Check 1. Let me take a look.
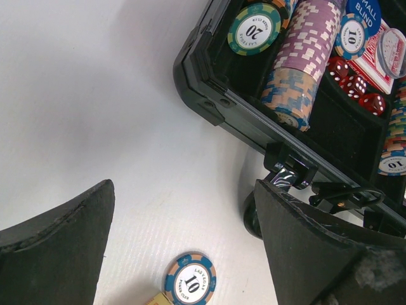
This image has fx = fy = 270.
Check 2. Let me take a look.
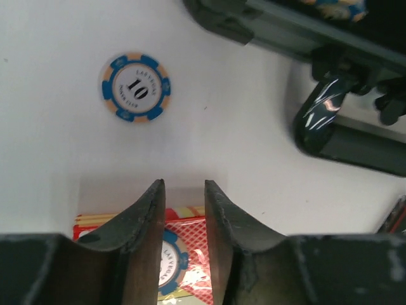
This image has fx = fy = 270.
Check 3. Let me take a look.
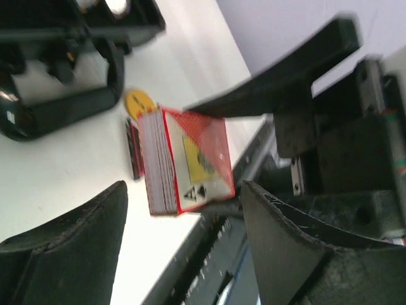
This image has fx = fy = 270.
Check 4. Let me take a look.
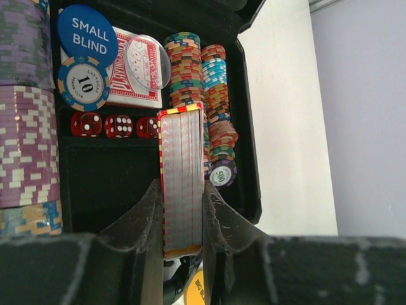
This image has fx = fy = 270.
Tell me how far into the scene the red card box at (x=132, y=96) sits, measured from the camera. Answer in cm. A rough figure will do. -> 23 cm
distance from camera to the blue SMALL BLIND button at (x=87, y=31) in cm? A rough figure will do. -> 20 cm
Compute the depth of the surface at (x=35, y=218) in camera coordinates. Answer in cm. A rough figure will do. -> 14 cm
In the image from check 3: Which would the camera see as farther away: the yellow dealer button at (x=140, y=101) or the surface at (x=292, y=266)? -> The yellow dealer button at (x=140, y=101)
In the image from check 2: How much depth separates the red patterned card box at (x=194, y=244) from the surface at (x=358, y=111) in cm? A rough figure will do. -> 5 cm
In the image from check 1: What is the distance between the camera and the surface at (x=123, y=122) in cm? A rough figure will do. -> 18 cm
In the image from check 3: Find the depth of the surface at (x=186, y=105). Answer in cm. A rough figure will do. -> 41 cm
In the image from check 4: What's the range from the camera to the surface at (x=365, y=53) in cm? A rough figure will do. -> 66 cm
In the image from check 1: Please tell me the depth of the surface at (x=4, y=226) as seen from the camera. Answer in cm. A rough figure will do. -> 14 cm
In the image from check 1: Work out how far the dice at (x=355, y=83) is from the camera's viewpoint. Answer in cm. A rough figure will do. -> 26 cm
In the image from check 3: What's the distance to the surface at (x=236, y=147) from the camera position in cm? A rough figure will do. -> 52 cm
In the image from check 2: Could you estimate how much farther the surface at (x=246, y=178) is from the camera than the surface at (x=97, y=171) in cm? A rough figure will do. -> 3 cm
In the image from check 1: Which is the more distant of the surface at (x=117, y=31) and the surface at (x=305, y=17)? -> The surface at (x=305, y=17)
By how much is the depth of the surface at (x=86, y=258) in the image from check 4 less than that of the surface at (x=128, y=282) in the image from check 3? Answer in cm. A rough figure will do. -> 20 cm
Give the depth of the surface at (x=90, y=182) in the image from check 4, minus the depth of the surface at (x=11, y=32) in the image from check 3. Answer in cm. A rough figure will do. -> 5 cm
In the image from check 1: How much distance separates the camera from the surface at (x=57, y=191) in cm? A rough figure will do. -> 16 cm
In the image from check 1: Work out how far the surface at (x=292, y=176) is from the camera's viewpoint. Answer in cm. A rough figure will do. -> 19 cm
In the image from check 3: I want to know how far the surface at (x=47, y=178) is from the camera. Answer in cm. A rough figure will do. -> 21 cm
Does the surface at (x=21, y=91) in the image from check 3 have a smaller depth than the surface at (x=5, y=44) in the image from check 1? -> No
